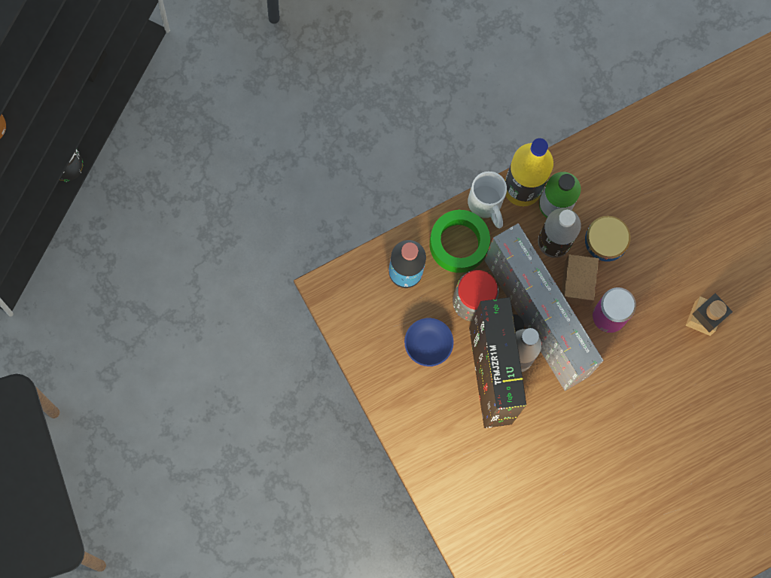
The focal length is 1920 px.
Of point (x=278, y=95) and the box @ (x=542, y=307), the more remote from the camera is point (x=278, y=95).
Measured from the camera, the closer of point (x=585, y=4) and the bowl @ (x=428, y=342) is the bowl @ (x=428, y=342).
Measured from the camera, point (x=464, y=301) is 12 feet away.
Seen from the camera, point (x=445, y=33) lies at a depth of 16 feet.
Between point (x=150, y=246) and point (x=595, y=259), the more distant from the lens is point (x=150, y=246).
